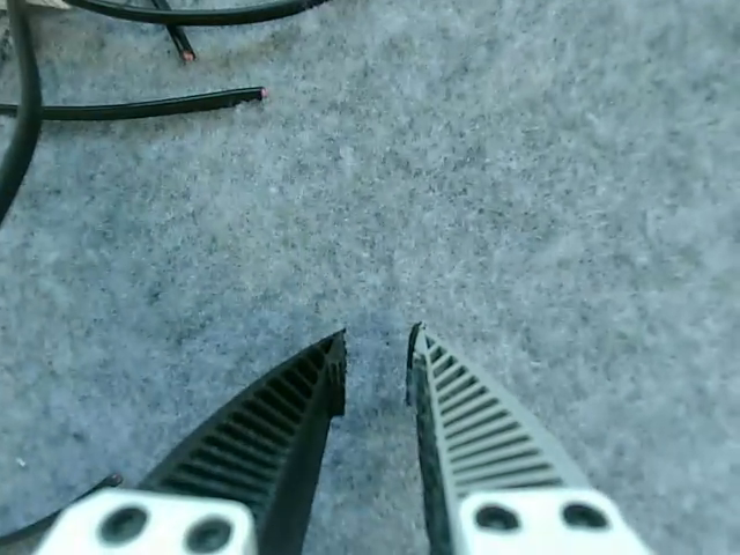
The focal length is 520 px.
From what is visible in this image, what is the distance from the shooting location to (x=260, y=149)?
0.620 ft

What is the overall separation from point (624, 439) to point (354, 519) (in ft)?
0.273

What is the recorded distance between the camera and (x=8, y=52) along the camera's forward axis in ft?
0.695

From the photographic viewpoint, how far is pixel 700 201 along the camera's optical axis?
156mm

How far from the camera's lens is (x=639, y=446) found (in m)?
0.148

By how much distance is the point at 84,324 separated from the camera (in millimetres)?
193

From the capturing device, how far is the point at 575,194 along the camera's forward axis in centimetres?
16.4

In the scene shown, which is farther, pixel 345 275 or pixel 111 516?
pixel 345 275

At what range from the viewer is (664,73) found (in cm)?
16.4

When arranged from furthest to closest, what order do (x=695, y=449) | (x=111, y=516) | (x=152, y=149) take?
(x=152, y=149)
(x=695, y=449)
(x=111, y=516)

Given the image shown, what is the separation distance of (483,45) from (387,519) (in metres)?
0.156

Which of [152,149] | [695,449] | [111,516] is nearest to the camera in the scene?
[111,516]

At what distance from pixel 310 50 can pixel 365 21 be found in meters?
0.022

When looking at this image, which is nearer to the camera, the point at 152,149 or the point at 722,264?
the point at 722,264

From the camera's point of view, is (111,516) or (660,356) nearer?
(111,516)

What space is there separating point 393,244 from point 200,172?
0.255 ft

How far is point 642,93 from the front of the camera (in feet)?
0.540

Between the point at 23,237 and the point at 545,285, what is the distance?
195 mm

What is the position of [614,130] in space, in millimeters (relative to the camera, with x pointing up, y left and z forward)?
(45, -77, 165)

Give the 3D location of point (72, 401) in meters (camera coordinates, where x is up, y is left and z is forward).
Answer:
(-0.046, 0.106, 0.188)

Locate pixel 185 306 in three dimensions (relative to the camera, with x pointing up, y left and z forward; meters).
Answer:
(-0.012, 0.065, 0.185)

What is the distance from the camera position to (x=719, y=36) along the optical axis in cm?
16.2
